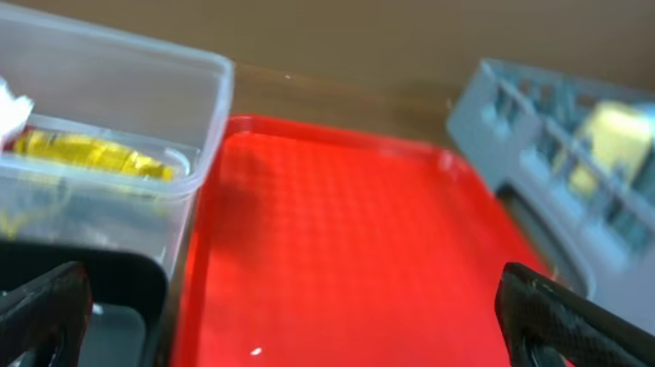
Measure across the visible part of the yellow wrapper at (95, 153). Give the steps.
Real size ≈ 11.7 cm
Opposite edges: (17, 138), (171, 168)
Size in the image = sqrt((171 - 17)^2 + (168 - 138)^2) = 157 px
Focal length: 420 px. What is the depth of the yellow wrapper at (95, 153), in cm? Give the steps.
Distance = focal length * real size / size in the image = 420 * 11.7 / 157 = 31.3 cm
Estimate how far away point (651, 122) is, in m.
0.49
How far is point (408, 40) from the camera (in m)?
0.61
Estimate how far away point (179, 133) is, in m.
0.40
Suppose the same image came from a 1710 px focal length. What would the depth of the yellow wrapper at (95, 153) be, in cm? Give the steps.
Distance = focal length * real size / size in the image = 1710 * 11.7 / 157 = 127.4 cm
